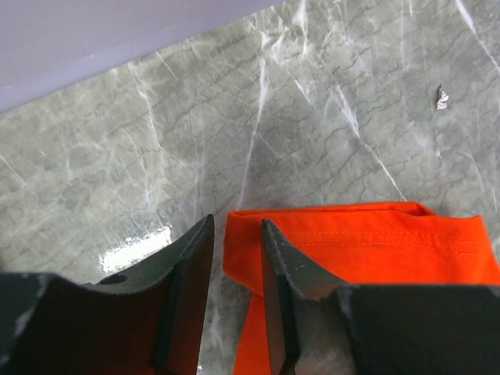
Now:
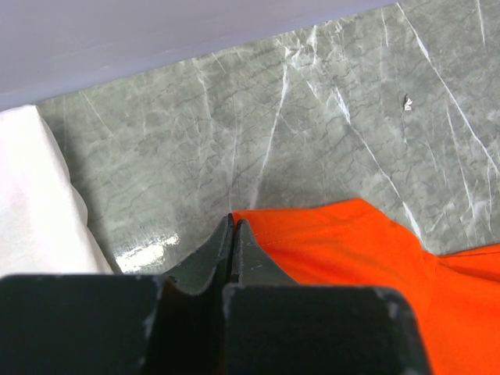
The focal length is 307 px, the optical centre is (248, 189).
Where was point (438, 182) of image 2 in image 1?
[485, 208]
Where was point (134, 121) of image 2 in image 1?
[54, 162]
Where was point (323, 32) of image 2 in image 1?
[316, 4]
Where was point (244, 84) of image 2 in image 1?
[205, 94]
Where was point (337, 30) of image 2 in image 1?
[336, 0]
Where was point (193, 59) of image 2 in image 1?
[129, 64]
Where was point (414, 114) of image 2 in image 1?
[451, 114]
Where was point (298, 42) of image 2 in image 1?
[279, 23]
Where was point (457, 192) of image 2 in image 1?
out of view
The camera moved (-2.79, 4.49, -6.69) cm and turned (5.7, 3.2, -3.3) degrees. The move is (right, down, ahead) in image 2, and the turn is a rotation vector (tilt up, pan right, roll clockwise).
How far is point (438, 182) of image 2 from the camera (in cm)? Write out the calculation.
In image 1: (485, 208)
Lens distortion: small
Corrected for the turn = (485, 208) rotated by (-5.7, -3.2, 3.3) degrees = (459, 250)
Disparity in y = 250 - 182 = 68 px
Pixels from centre = 250 - 189 = 61 px
Depth = (focal length * move down - pixels from centre * move ahead) / disparity = (307 * 4.49 - 61 * (-6.69)) / 68 = (1378.43 - (-408.09)) / 68 = 1786.52 / 68 = 26.3 cm
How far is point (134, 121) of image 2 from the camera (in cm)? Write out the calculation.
In image 1: (54, 162)
Lens distortion: small
Corrected for the turn = (54, 162) rotated by (-5.7, -3.2, 3.3) degrees = (31, 180)
Disparity in x = 31 - 134 = -103 px
Pixels from centre = 31 - 248 = -217 px
Depth = (focal length * move right - pixels from centre * move ahead) / disparity = (307 * (-2.79) - (-217) * (-6.69)) / (-103) = (-856.53 - 1451.73) / (-103) = -2308.26 / (-103) = 22.4 cm
